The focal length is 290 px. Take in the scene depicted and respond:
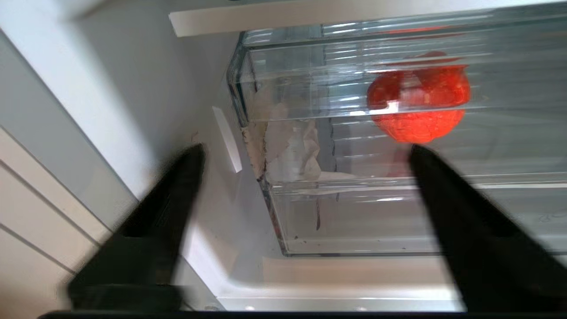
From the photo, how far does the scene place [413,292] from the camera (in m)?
0.176

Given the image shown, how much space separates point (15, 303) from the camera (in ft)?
0.874

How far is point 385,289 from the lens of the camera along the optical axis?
0.580 ft

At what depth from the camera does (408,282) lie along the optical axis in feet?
0.589

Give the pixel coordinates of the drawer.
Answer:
(355, 247)
